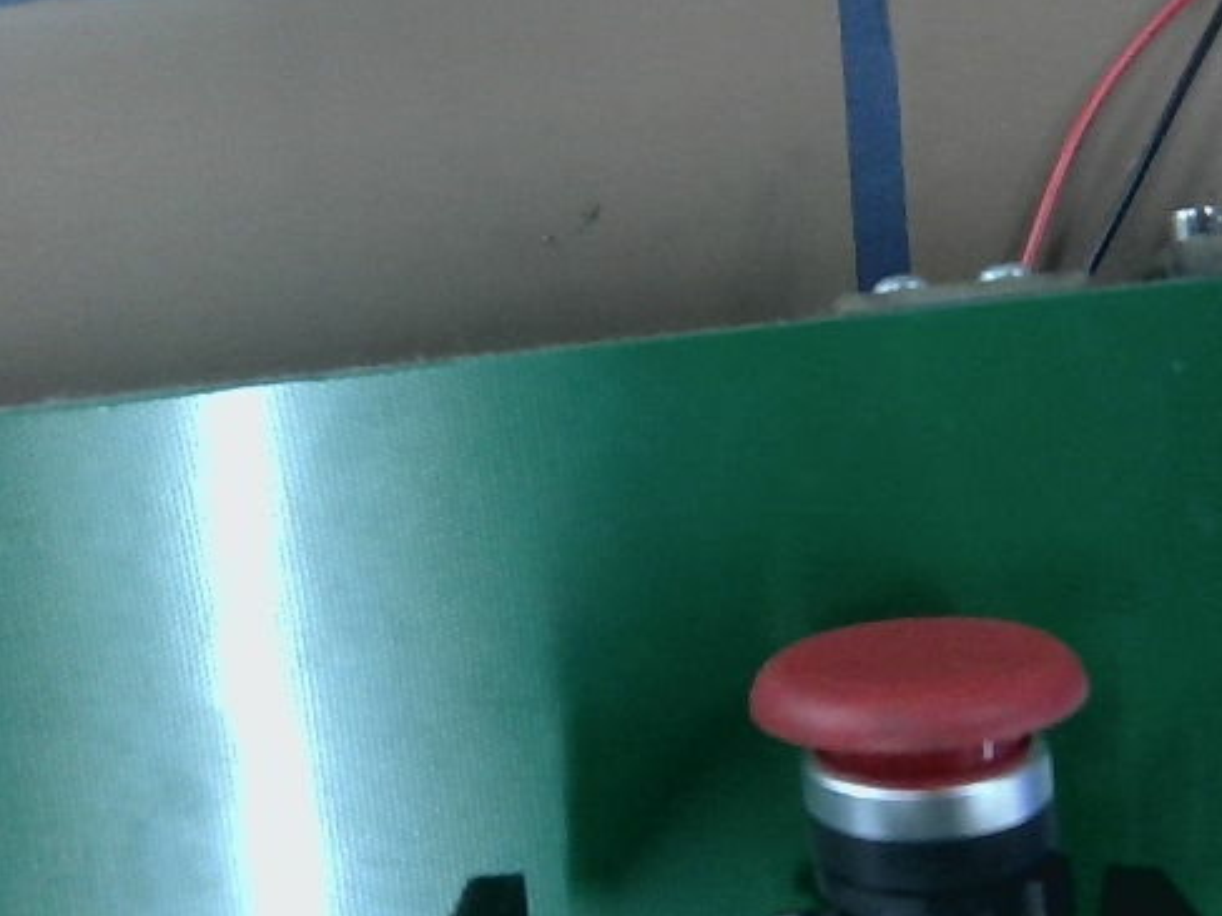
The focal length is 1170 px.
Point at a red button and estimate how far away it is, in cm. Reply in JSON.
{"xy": [907, 698], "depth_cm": 13.9}
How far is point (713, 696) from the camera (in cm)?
16.3
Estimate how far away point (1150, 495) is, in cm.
15.8
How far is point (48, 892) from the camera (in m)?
0.170
